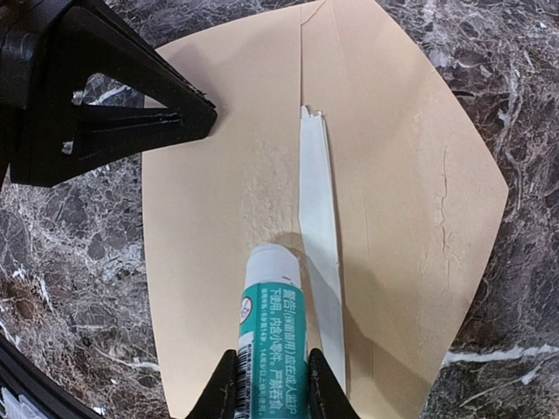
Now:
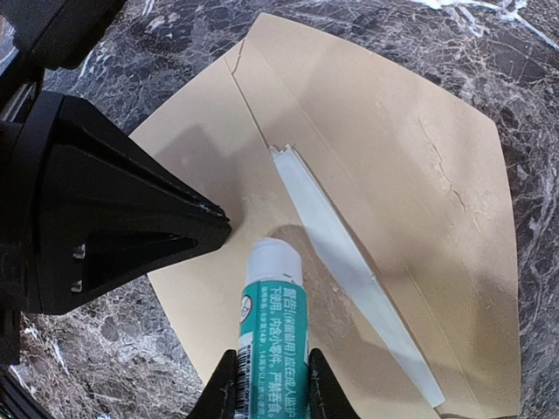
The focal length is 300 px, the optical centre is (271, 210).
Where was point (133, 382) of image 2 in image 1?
[115, 302]
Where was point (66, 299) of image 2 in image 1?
[56, 165]
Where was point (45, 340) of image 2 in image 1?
[32, 277]
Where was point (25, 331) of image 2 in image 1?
[13, 274]
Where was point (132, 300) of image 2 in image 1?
[120, 210]
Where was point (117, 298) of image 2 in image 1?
[106, 211]
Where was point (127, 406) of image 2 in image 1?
[109, 332]
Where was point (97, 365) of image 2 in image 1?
[81, 291]
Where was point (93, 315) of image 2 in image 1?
[81, 236]
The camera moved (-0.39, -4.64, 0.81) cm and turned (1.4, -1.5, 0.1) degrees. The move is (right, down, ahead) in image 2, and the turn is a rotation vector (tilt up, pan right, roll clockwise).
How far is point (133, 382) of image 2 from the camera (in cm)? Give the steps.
Match in image 1: (115, 302)
Lens distortion: too large to triangulate
Depth ≈ 14.7 cm
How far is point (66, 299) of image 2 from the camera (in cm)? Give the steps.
Match in image 1: (56, 165)
Lens distortion: too large to triangulate
Depth ≈ 8.7 cm
